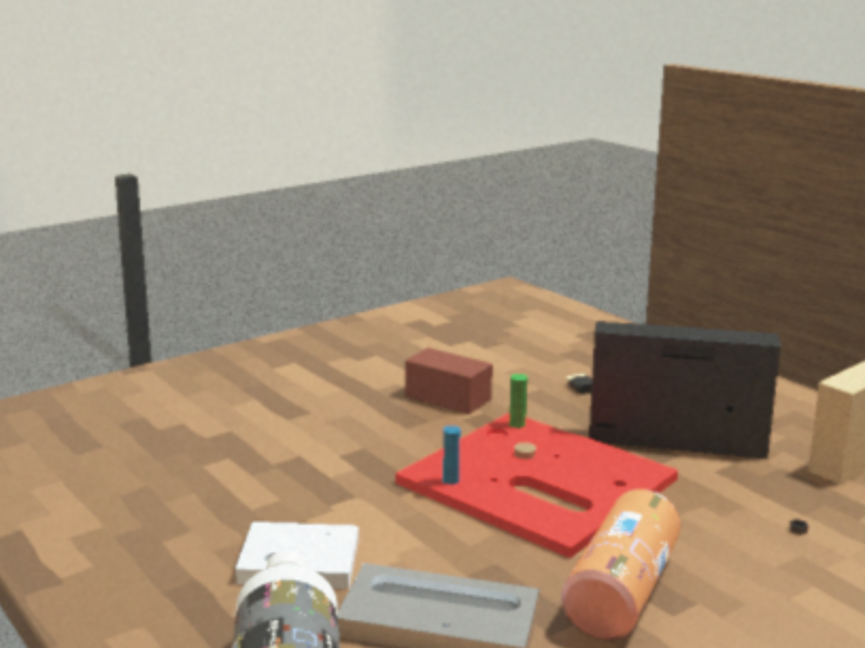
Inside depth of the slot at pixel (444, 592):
7 mm
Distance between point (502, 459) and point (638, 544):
224 mm
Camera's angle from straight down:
70°
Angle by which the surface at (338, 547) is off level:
0°
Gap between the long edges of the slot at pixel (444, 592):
23 mm
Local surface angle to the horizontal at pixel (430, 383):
90°
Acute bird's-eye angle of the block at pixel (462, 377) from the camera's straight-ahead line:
57°
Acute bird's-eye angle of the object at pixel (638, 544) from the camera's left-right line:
65°
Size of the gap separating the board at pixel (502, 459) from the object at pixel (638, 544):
14 mm
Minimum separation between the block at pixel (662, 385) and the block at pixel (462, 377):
112 mm
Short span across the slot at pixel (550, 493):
27 mm
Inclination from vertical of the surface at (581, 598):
0°
